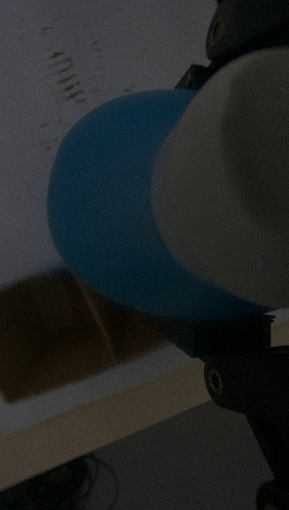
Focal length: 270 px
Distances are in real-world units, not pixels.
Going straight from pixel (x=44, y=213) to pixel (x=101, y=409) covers 31.7 centimeters.
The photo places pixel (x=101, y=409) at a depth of 43.2 centimeters.
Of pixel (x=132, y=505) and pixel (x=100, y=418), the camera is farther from pixel (x=132, y=505).
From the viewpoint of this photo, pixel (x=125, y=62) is 37.1 centimeters away.
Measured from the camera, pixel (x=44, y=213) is 37.6 centimeters away.
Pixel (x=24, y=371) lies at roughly 27.0 centimeters from the camera.
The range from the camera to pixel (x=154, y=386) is 44.0 centimeters.
